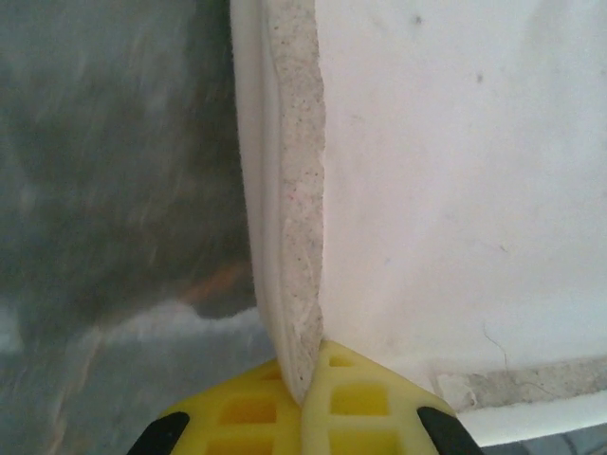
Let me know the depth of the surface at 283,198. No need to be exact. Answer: It's about 7 cm away.
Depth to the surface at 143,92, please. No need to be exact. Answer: About 10 cm from the camera.
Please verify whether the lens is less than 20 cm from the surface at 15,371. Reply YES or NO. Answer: YES.
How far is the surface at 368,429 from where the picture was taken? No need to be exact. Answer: That's 6 cm.
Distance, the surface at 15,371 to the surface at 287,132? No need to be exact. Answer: 10 cm or so.
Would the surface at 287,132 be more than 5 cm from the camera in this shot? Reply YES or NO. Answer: YES.
